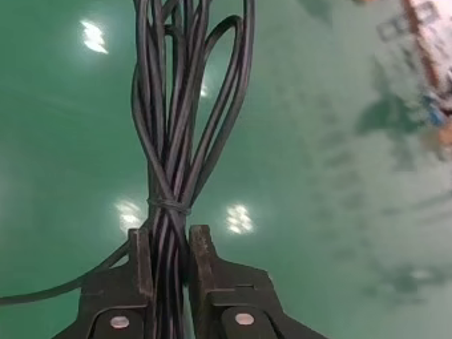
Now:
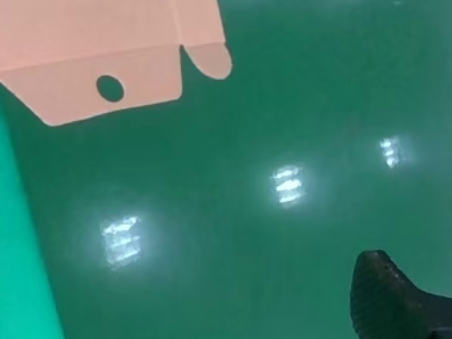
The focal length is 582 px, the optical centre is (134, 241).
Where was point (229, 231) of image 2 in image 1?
out of view
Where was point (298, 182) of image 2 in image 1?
out of view
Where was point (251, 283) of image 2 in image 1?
out of view
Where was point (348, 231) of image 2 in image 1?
out of view
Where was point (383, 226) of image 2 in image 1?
out of view
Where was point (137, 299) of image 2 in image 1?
out of view
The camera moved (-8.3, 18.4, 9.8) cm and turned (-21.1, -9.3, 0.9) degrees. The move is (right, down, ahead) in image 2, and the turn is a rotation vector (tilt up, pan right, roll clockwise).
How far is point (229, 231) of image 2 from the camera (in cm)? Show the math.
Match in image 1: out of view, so can't triangulate
Depth ~ 58.9 cm
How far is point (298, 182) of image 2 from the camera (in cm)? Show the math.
Match in image 1: out of view, so can't triangulate
Depth ~ 63.1 cm
